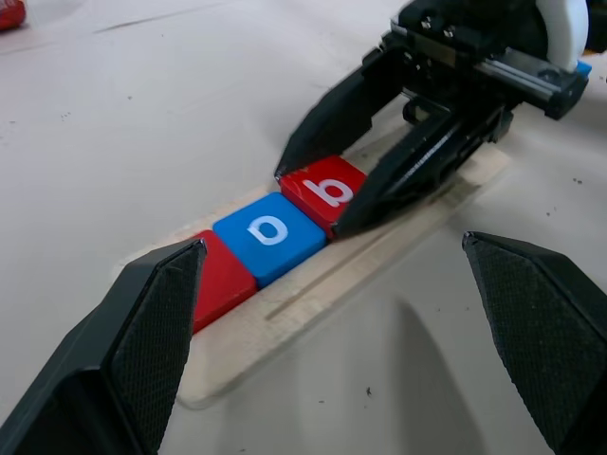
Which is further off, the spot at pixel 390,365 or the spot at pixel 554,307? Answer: the spot at pixel 390,365
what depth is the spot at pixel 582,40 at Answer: 5.3 inches
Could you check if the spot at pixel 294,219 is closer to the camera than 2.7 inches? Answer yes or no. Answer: no
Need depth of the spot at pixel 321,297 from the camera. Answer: 4.9 inches
